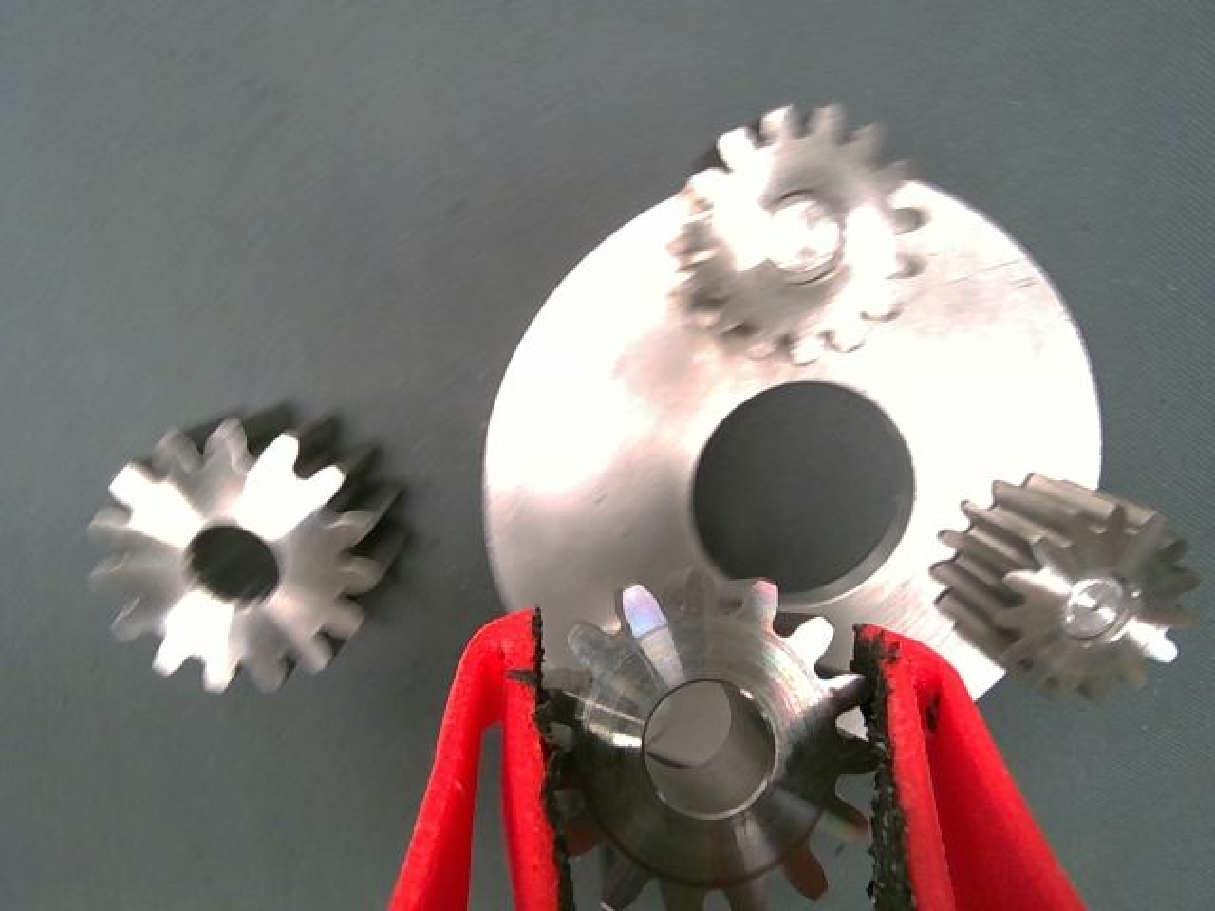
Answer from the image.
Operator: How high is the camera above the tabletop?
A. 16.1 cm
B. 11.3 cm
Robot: A
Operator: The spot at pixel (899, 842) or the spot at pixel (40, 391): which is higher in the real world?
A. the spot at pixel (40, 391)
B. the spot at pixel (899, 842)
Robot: B
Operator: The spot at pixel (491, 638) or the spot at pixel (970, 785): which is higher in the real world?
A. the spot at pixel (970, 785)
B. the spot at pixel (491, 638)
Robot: A
